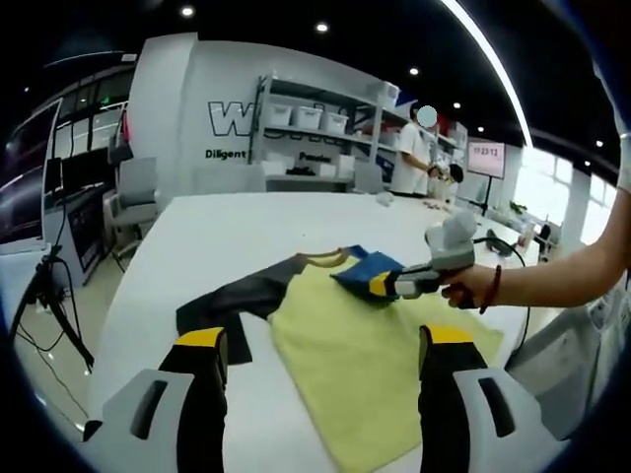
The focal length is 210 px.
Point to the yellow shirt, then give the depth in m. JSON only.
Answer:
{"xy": [375, 365], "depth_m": 0.230}

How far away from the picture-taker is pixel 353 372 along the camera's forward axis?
0.714ft

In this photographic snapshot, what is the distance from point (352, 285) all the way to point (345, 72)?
344.6cm

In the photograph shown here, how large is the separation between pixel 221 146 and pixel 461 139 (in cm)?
533.1

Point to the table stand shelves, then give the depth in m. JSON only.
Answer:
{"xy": [296, 130], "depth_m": 2.018}

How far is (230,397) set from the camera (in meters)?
0.16

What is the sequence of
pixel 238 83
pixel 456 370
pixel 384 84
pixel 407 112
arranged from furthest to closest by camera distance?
pixel 407 112, pixel 384 84, pixel 238 83, pixel 456 370

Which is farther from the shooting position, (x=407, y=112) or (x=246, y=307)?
(x=407, y=112)

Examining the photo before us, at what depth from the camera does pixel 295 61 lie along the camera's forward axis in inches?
84.82

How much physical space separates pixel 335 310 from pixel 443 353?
0.26m

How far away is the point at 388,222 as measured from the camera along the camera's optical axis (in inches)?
33.63

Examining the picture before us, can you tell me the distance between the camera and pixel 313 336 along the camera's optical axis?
269 millimetres

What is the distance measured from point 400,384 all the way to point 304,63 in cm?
334.4

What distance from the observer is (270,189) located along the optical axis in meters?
2.66

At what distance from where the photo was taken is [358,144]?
3048 millimetres

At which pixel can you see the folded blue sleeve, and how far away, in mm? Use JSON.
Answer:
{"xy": [362, 267], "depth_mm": 452}

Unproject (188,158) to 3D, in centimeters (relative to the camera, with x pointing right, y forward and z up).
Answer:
(-160.5, 206.1, 95.5)

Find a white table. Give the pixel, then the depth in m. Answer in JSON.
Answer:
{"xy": [245, 227], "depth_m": 0.611}

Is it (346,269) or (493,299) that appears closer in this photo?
(493,299)

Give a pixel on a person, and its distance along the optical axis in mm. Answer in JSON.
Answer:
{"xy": [412, 158], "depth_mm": 1535}

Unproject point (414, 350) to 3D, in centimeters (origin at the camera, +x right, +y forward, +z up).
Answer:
(13.9, 25.3, -16.8)

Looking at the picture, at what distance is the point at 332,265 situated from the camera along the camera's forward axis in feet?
1.51
